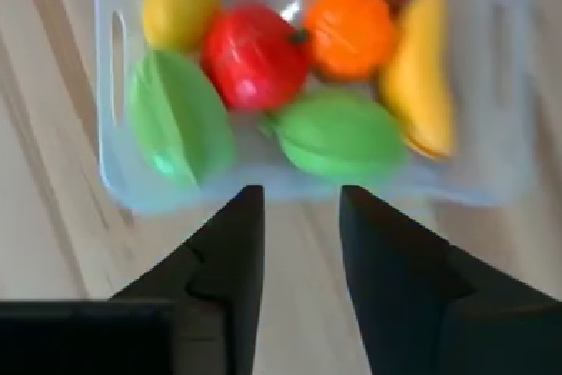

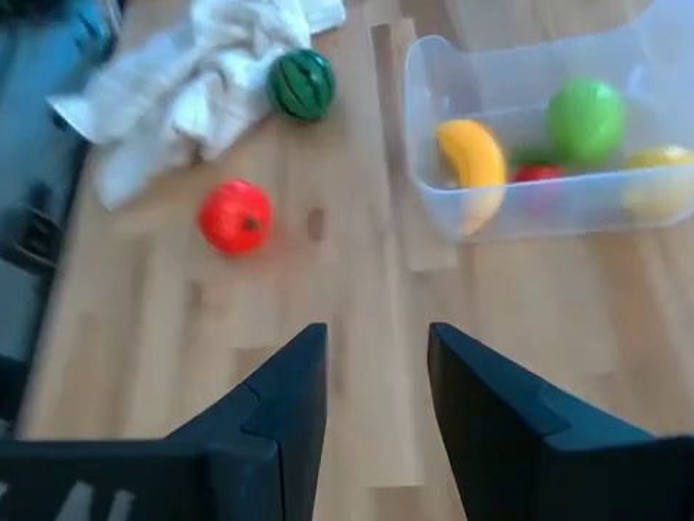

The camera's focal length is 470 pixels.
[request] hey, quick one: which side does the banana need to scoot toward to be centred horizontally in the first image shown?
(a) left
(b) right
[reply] (a) left
